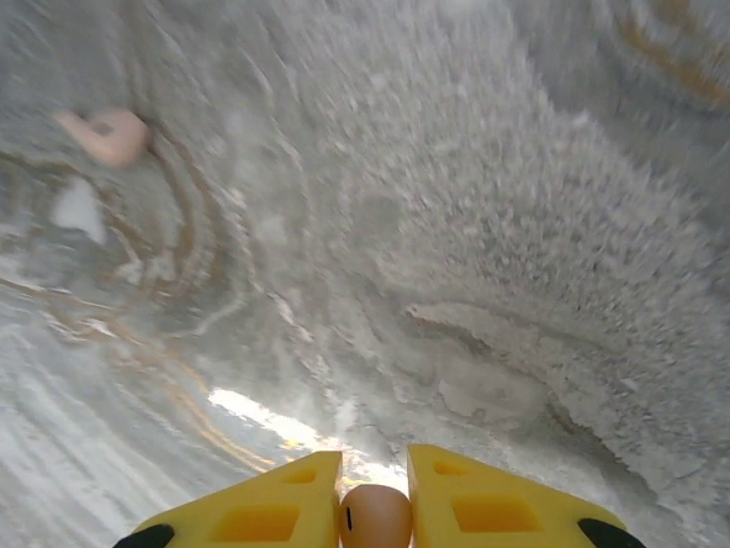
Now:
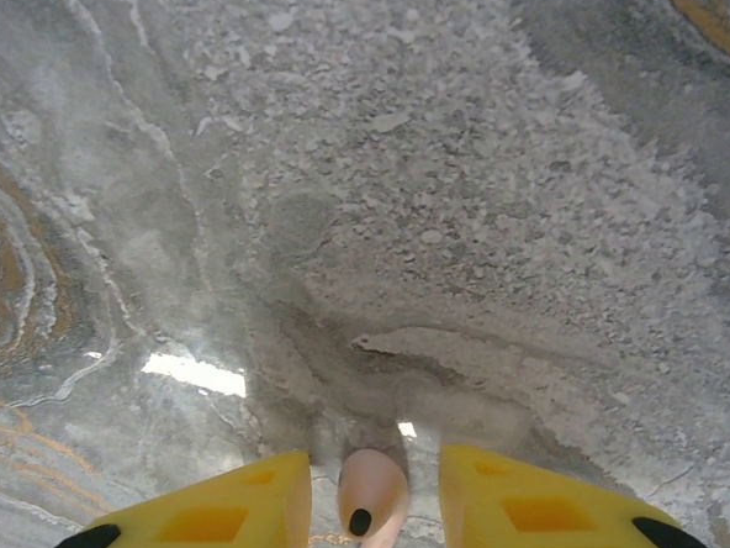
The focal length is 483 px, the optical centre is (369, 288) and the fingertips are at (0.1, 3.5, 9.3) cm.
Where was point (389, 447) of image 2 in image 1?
[426, 404]
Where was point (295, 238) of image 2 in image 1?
[372, 227]
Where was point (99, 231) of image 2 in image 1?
[246, 215]
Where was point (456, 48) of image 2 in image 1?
[494, 98]
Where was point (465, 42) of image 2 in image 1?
[501, 94]
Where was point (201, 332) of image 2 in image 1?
[299, 293]
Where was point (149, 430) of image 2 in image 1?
[252, 366]
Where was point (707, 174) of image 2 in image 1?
[696, 191]
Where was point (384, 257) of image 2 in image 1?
[434, 245]
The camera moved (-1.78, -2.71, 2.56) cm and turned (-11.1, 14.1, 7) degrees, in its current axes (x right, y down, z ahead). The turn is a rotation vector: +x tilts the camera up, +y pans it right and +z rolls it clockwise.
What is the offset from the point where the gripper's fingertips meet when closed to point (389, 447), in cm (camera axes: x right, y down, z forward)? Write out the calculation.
Match in image 1: (426, 404)
Lens distortion: small
Corrected for the turn = (426, 404) rotated by (11.1, -14.1, -7) degrees = (314, 308)
Shift in y = 308 - 447 = -139 px
Pixels from centre = 308 - 288 = 20 px
Depth = (focal length * move down - pixels from centre * move ahead) / shift = (483 * (-2.71) - 20 * 2.56) / (-139) = (-1308.93 - 51.2) / (-139) = -1360.13 / (-139) = 9.8 cm
Right of the camera = (x - centre x) * depth / focal length = (389 - 369) * 9.8 / 483 = 0.4 cm
Down from the camera = (y - centre y) * depth / focal length = (447 - 288) * 9.8 / 483 = 3.2 cm
Offset = (right, down, depth) - fingertips = (0.4, 3.2, 9.8) - (0.1, 3.5, 9.3) = (0.3, -0.3, 0.5) cm
Between the fingers? maybe
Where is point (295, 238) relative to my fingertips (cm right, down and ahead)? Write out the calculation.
Match in image 1: (372, 227)
Lens distortion: small
Corrected for the turn = (372, 227) rotated by (11.1, -14.1, -7) degrees = (234, 132)
Shift in y = 132 - 238 = -106 px
Pixels from centre = 132 - 288 = -156 px
Depth = (focal length * move down - pixels from centre * move ahead) / shift = (483 * (-2.71) - (-156) * 2.56) / (-106) = (-1308.93 - (-399.36)) / (-106) = -909.57 / (-106) = 8.6 cm
Right of the camera = (x - centre x) * depth / focal length = (295 - 369) * 8.6 / 483 = -1.3 cm
Down from the camera = (y - centre y) * depth / focal length = (238 - 288) * 8.6 / 483 = -0.9 cm
Offset = (right, down, depth) - fingertips = (-1.3, -0.9, 8.6) - (0.1, 3.5, 9.3) = (-1.4, -4.4, -0.7) cm
Between the fingers? no
